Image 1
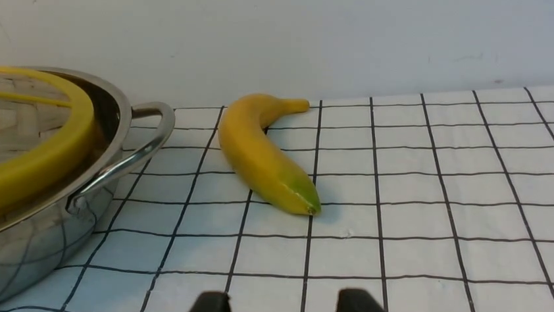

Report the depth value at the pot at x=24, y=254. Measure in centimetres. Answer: The estimated depth of the pot at x=24, y=254 from the camera is 33.3 centimeters.
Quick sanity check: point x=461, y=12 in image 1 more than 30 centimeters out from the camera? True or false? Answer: true
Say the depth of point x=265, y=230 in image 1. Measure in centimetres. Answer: The depth of point x=265, y=230 in image 1 is 38.9 centimeters.
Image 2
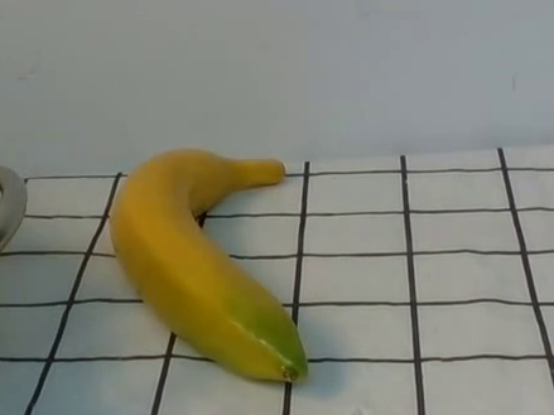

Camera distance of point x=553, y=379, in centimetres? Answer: Point x=553, y=379 appears at a camera distance of 39.1 centimeters.
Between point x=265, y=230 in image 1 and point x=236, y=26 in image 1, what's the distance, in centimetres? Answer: Measured point to point, point x=265, y=230 in image 1 and point x=236, y=26 in image 1 are 22.1 centimeters apart.
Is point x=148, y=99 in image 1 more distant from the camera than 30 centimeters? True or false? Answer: true
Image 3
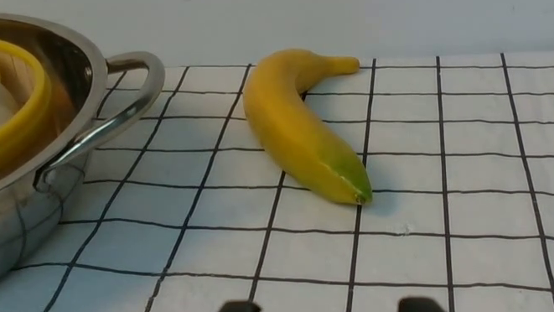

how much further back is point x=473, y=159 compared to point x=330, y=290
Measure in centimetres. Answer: Point x=473, y=159 sits deeper in the scene than point x=330, y=290, by 8.5 centimeters.
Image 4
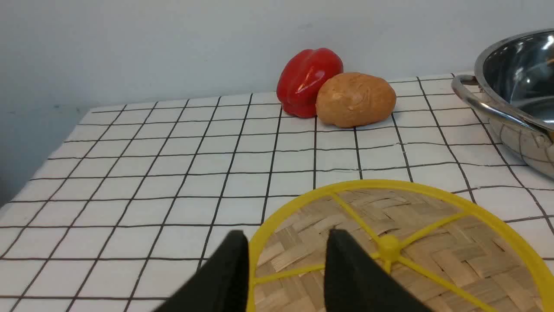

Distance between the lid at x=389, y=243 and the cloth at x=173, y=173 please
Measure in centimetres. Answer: The cloth at x=173, y=173 lies at a distance from the lid at x=389, y=243 of about 24.5 centimeters.
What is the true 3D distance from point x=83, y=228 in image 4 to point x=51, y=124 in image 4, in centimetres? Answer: The 3D distance between point x=83, y=228 in image 4 and point x=51, y=124 in image 4 comes to 30.8 centimeters.
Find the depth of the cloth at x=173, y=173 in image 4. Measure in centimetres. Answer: The cloth at x=173, y=173 in image 4 is at a depth of 41.5 centimeters.
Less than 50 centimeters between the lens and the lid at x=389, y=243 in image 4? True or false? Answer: true
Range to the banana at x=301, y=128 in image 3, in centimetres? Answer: The banana at x=301, y=128 in image 3 is at a depth of 41.8 centimeters.
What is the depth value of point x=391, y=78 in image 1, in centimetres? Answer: Point x=391, y=78 in image 1 lies at roughly 55.9 centimeters from the camera.
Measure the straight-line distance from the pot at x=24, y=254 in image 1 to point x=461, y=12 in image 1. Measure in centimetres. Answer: As the crow flies, the pot at x=24, y=254 in image 1 to point x=461, y=12 in image 1 is 39.6 centimeters.
